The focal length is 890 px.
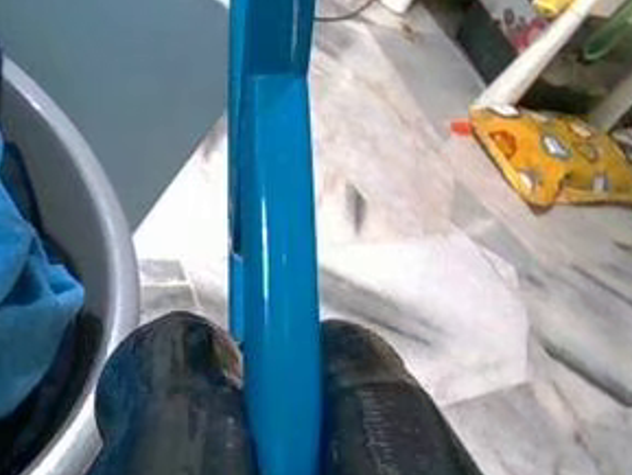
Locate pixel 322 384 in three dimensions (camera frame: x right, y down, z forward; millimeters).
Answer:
(0, 13, 81)

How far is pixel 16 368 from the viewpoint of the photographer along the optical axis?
26.5 cm

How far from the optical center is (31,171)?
15.75 inches

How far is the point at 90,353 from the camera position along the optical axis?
0.308 metres

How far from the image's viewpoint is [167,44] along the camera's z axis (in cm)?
45.9

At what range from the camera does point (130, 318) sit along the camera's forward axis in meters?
0.330

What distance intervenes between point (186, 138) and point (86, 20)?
8.1cm

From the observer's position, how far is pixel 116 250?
0.362 metres

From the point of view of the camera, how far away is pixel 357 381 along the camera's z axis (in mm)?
78

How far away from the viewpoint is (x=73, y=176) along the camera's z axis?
38.9 cm

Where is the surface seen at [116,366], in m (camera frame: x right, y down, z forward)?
(-0.020, 0.013, 0.086)

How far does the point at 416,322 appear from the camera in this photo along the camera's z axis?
1396mm

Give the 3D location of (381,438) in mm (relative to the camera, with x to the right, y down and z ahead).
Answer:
(5, 16, 71)

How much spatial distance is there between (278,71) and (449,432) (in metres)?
0.049
